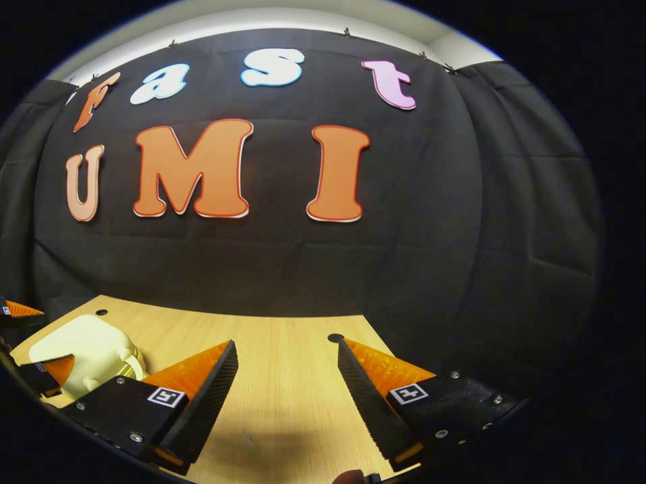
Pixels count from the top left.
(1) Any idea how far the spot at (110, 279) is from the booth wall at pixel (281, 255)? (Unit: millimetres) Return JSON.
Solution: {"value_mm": 646}
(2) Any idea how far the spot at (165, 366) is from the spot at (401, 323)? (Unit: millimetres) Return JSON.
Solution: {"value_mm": 790}
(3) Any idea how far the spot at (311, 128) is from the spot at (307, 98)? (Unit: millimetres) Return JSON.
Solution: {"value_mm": 107}
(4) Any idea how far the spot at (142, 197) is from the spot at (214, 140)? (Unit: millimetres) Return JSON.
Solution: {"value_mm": 274}
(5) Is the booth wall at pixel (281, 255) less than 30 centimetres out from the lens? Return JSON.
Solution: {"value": false}
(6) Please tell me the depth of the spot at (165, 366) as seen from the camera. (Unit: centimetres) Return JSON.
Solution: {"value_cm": 32.4}
